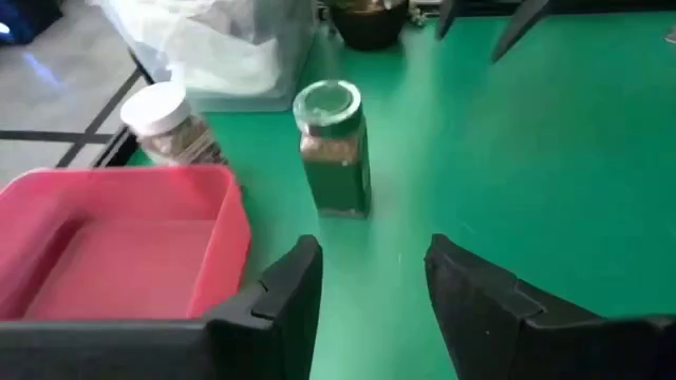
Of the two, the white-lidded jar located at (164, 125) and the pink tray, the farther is the pink tray.
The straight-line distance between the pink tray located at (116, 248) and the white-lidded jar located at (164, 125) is 139 millimetres.
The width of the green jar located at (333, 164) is 45 millimetres.
